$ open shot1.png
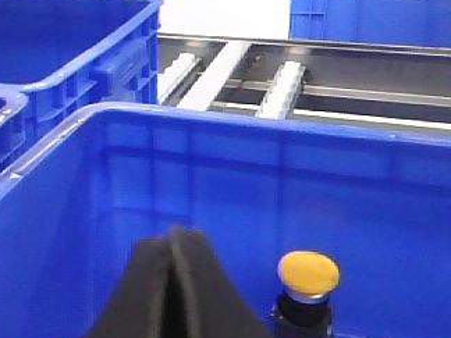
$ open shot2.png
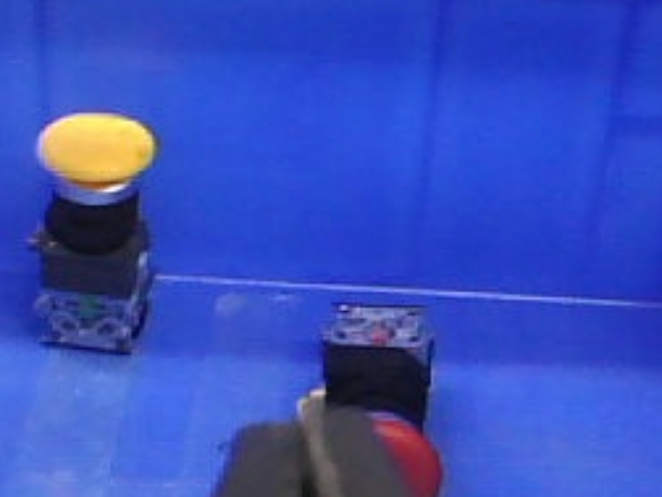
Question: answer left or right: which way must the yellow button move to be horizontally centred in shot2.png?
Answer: Right

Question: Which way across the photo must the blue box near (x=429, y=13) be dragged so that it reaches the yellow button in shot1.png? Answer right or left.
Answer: Left

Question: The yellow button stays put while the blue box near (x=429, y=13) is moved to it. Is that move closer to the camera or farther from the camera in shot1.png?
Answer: Closer

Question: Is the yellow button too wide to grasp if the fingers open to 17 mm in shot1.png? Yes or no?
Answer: Yes

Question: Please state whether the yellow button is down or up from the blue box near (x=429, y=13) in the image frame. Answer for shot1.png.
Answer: Down

